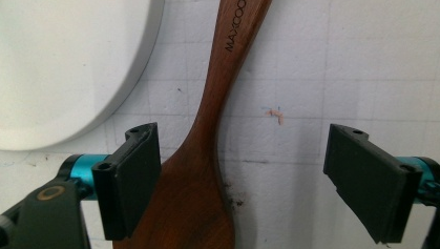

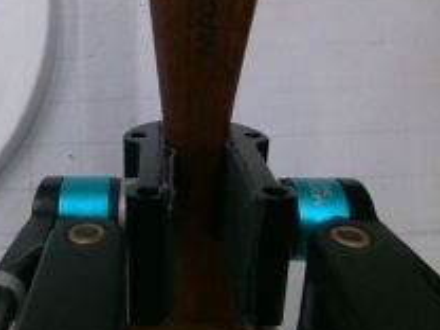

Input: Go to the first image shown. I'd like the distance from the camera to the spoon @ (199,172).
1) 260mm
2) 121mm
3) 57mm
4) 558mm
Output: 2)
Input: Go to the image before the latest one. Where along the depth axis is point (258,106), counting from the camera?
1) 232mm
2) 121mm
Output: 2)
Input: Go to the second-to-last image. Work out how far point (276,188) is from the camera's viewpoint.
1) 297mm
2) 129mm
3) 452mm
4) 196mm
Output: 2)
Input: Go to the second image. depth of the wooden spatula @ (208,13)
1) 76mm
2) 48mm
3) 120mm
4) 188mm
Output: 1)
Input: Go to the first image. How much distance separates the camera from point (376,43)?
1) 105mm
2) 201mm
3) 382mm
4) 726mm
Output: 1)
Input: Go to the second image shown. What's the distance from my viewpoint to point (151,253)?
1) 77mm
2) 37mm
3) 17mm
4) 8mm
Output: 1)
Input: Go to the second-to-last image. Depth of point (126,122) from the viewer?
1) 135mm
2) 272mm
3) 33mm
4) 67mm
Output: 1)
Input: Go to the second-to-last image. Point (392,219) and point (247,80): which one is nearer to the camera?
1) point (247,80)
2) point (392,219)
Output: 2)
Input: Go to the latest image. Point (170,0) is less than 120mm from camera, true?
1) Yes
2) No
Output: 1)
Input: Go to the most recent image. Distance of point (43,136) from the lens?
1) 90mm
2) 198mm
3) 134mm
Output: 2)
